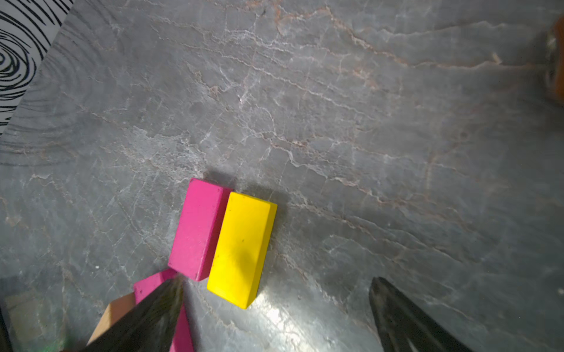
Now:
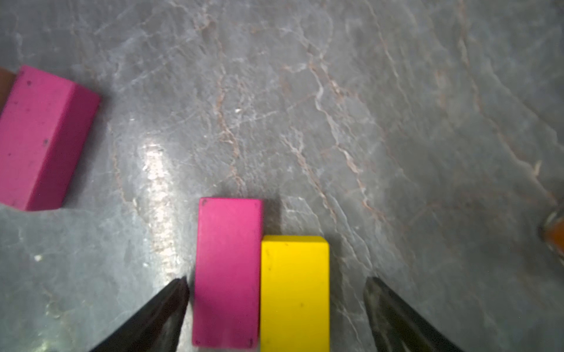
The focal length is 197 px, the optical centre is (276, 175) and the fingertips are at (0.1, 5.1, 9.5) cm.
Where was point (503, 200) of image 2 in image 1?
[491, 104]
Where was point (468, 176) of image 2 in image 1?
[443, 114]
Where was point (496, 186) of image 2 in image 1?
[474, 100]
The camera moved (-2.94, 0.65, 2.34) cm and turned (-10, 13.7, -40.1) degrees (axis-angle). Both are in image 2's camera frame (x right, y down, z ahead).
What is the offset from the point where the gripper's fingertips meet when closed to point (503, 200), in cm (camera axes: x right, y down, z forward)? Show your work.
Same point in image 1: (491, 104)
Lens distortion: small
Without the rotation = (491, 104) rotated by (10, -13.7, 40.1) degrees = (418, 201)
Parallax in x = 418 − 503 = -85 px
Pixels from centre = 418 − 276 = 142 px
Depth = (focal length × move right − pixels from centre × move ahead) / parallax = (197 × (-2.94) − 142 × 2.34) / (-85) = (-579.18 − 332.28) / (-85) = -911.46 / (-85) = 10.7 cm
Right of the camera = (x − centre x) × depth / focal length = (503 − 276) × 10.7 / 197 = 12.3 cm
Down from the camera = (y − centre y) × depth / focal length = (200 − 175) × 10.7 / 197 = 1.4 cm
From the fingertips = (right, down, depth) − fingertips = (12.3, 1.4, 10.7) − (0.1, 5.1, 9.5) = (12.2, -3.7, 1.2) cm
Between the fingers? no
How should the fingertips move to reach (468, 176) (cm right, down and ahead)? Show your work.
Same point in image 1: (443, 114)
Lens distortion: small
Without the rotation = (443, 114) rotated by (10, -13.7, 40.1) degrees = (389, 183)
Parallax in x = 389 − 468 = -79 px
Pixels from centre = 389 − 276 = 113 px
Depth = (focal length × move right − pixels from centre × move ahead) / parallax = (197 × (-2.94) − 113 × 2.34) / (-79) = (-579.18 − 264.42) / (-79) = -843.6 / (-79) = 10.7 cm
Right of the camera = (x − centre x) × depth / focal length = (468 − 276) × 10.7 / 197 = 10.4 cm
Down from the camera = (y − centre y) × depth / focal length = (176 − 175) × 10.7 / 197 = 0.1 cm
From the fingertips = (right, down, depth) − fingertips = (10.4, 0.1, 10.7) − (0.1, 5.1, 9.5) = (10.3, -5.0, 1.2) cm
Between the fingers? no
